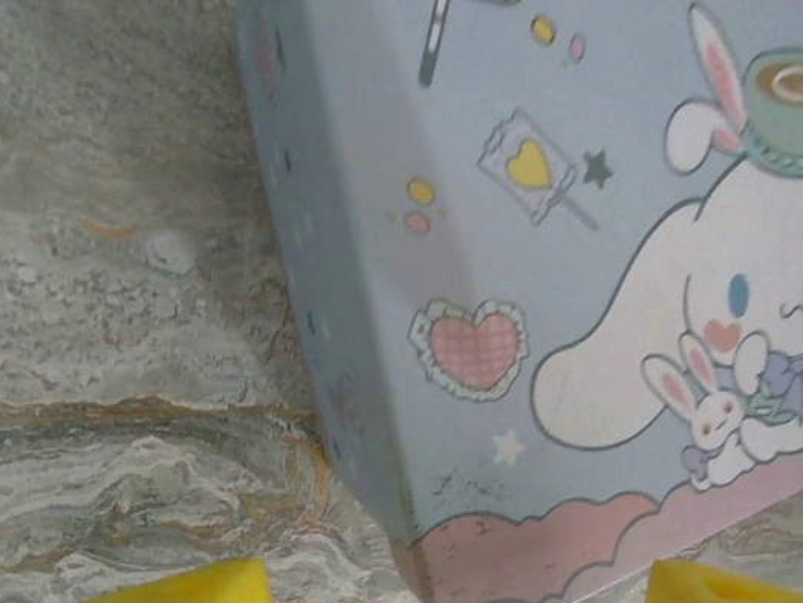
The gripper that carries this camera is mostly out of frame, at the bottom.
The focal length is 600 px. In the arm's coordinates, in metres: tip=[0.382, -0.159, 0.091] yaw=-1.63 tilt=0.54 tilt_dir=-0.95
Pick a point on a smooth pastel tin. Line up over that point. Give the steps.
Smooth pastel tin: pixel (566, 306)
Spot straight below the gripper: (454, 590)
Gap right in the picture ≈ 0.019 m
Gap up in the picture ≈ 0.044 m
Picture right, in the arm's axes = (cos(yaw), sin(yaw)) = (cos(-1.63), sin(-1.63)) = (-0.059, -0.998)
Picture up, in the arm's axes = (-sin(yaw), cos(yaw)) = (0.998, -0.059)
Move = gap right × picture right + gap up × picture up = 0.019 × (-0.059, -0.998) + 0.044 × (0.998, -0.059) = (0.043, -0.022) m
Goal = tip + move = (0.382, -0.159) + (0.043, -0.022) = (0.425, -0.181) m
Distance to move = √(0.043² + (-0.022)²) = 0.048 m
Lined up already (within 0.02 m)? 0.048 ≥ 0.02, so no
